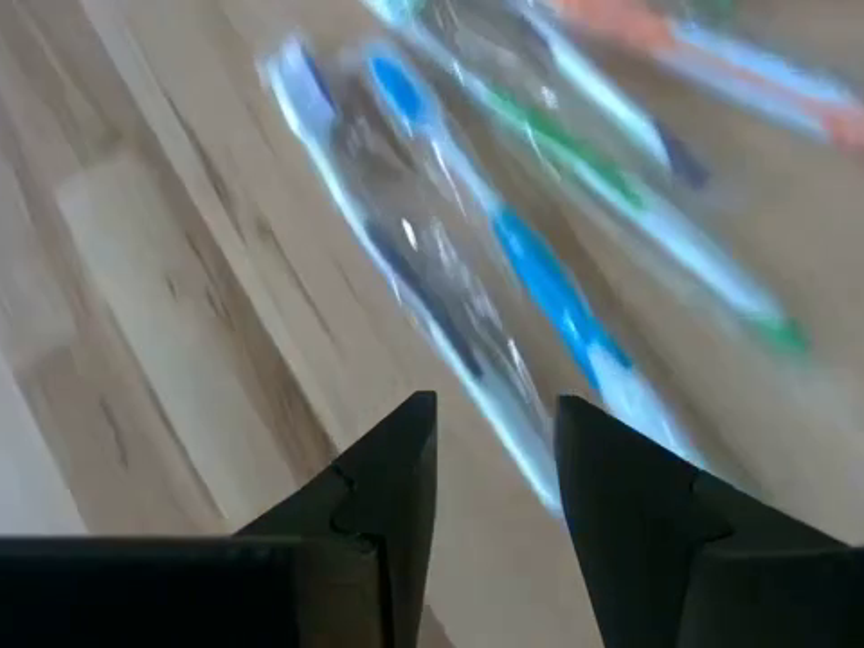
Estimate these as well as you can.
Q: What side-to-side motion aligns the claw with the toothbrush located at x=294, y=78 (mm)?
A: 64 mm left
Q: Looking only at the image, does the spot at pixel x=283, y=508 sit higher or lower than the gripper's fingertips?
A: Lower
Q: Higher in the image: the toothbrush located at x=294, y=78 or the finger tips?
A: The toothbrush located at x=294, y=78
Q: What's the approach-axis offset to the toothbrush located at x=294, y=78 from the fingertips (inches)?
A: Approximately 4.7 in
